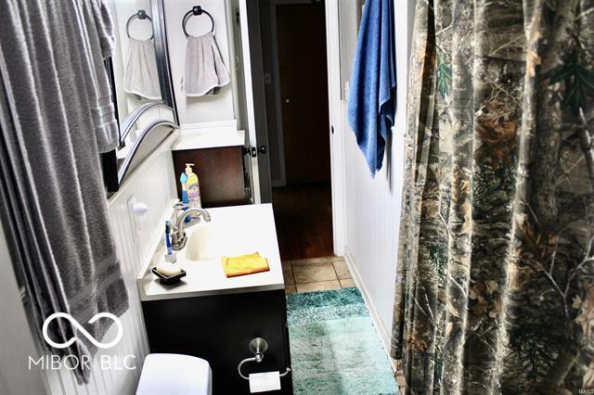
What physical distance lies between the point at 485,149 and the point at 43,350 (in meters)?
0.90

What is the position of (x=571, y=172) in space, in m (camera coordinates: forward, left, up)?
(0.83, -0.48, 0.04)

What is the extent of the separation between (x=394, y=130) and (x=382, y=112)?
0.08m

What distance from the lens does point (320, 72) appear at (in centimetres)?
464

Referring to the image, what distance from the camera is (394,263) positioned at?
2020 mm

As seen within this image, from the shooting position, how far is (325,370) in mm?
2152

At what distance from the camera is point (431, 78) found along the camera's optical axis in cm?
126

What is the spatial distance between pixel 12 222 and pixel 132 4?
1315 millimetres

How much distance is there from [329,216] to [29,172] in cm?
342

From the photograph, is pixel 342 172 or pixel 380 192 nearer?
pixel 380 192

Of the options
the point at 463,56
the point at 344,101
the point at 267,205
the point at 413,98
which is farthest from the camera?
the point at 344,101

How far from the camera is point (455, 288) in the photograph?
1.09 meters

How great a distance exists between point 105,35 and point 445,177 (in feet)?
2.82

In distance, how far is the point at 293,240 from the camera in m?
3.59

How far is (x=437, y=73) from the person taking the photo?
1206 mm

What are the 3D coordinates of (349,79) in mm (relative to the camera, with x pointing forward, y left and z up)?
(2514, -276, 622)

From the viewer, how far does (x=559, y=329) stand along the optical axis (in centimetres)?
92

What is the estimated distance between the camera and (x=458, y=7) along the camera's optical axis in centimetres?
101

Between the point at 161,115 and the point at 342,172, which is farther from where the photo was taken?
the point at 342,172

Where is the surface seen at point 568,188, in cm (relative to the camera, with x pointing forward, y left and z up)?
(84, -48, 2)

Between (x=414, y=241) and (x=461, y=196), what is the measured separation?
0.33 meters

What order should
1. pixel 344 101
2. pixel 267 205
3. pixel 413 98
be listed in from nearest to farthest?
pixel 413 98 → pixel 267 205 → pixel 344 101

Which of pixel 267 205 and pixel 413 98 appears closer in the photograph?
pixel 413 98
